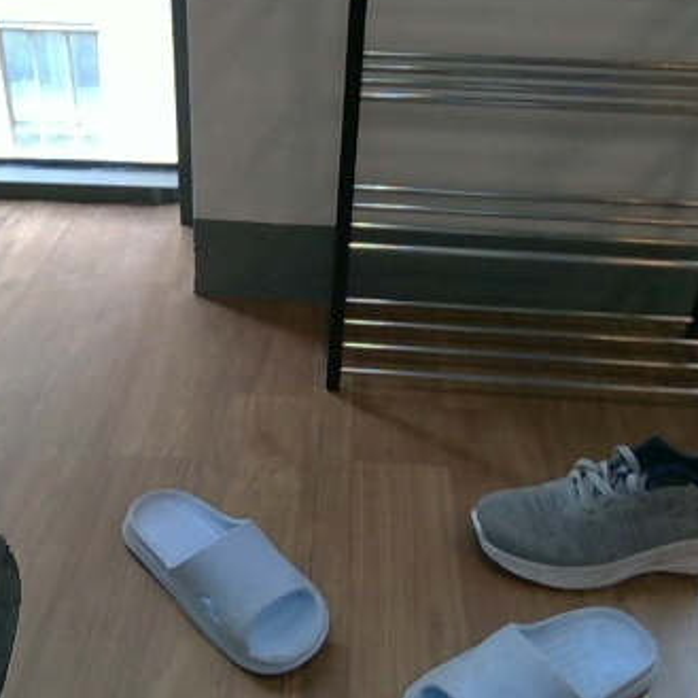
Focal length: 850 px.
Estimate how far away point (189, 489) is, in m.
0.872
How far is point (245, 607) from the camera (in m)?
0.710
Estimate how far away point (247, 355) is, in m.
1.096
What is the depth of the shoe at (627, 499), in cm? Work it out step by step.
Physical size: about 11.7 cm
Opposite edges: (620, 446), (637, 574)
Size in pixels = sqrt((637 - 620)^2 + (574 - 446)^2) = 129 px
Distance from the camera = focal length * physical size / size in pixels = 850 * 11.7 / 129 = 77.1 cm
